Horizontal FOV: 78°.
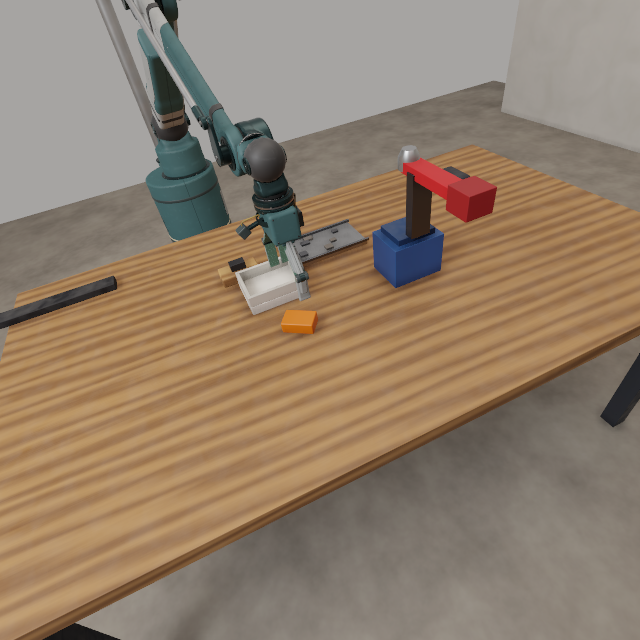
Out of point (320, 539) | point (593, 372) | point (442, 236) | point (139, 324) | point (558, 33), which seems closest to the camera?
point (442, 236)

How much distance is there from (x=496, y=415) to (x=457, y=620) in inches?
30.89

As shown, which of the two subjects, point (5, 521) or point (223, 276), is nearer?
point (5, 521)

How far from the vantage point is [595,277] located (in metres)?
1.091

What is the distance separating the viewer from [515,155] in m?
3.512

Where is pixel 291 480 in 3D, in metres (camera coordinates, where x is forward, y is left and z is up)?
(0.785, 0.057, -0.319)

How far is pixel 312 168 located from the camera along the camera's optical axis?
3901mm

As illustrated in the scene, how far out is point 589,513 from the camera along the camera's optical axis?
1.386 metres

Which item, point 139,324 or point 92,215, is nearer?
point 139,324

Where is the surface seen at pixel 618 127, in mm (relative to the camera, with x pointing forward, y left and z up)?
(3313, -2505, 1616)

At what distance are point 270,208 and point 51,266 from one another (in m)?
3.128

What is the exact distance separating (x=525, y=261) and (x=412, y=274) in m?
0.346

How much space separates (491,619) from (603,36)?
4.132 m

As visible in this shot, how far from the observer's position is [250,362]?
1031 mm

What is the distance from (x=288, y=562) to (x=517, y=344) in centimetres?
108.9

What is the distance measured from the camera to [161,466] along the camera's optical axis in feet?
2.776

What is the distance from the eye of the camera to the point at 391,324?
1.064m

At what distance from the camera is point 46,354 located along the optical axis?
116.3 centimetres

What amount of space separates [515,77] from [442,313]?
13.734ft

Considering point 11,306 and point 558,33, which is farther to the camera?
point 558,33

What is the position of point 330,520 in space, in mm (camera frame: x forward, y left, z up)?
(1483, -39, -753)

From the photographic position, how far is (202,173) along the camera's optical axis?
1633 mm

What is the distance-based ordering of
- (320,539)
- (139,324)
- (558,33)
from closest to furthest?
(139,324) → (320,539) → (558,33)
